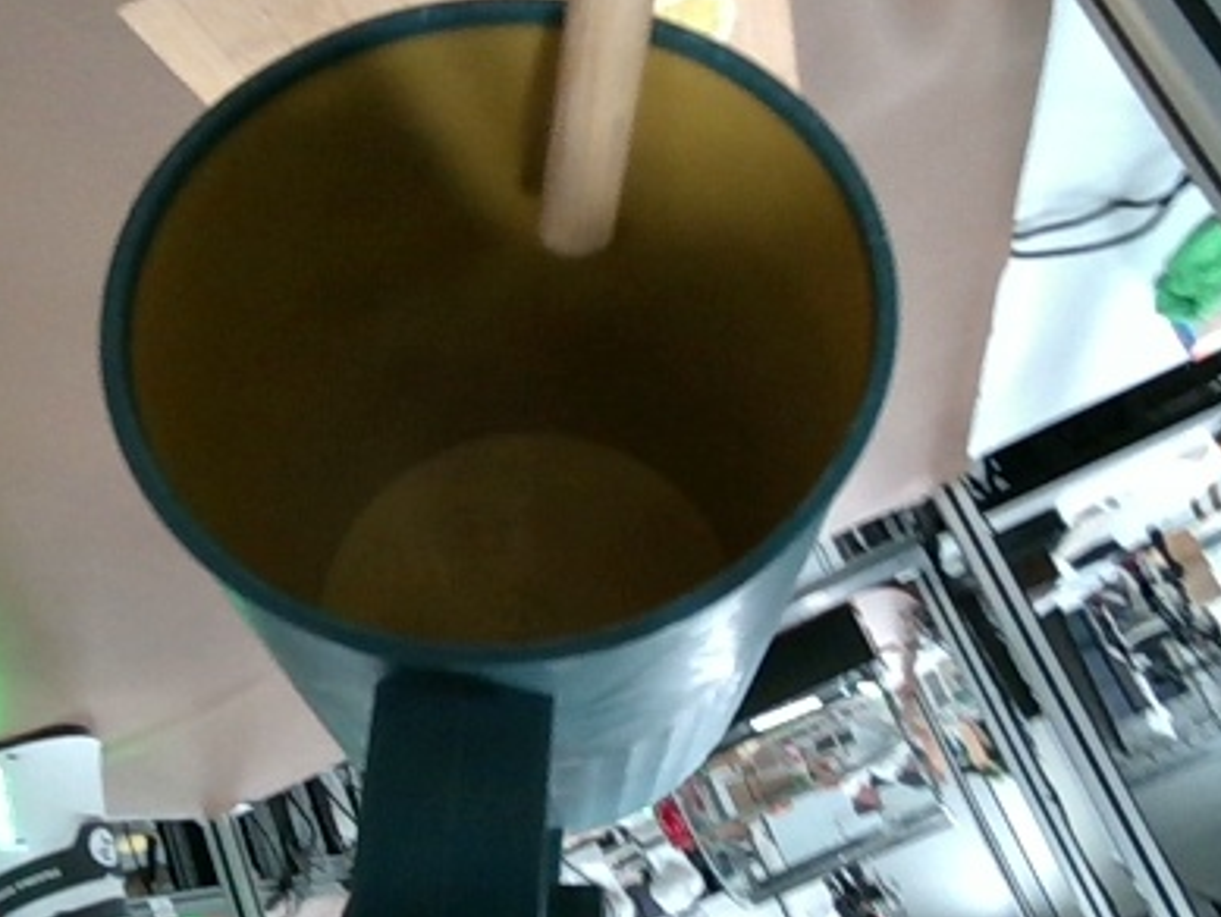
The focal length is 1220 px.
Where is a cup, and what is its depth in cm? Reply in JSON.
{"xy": [503, 488], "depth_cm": 19.4}
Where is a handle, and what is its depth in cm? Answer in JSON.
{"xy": [588, 189], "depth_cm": 14.8}
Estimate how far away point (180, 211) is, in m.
0.130
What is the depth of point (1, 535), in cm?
76.0
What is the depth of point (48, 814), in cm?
111.9
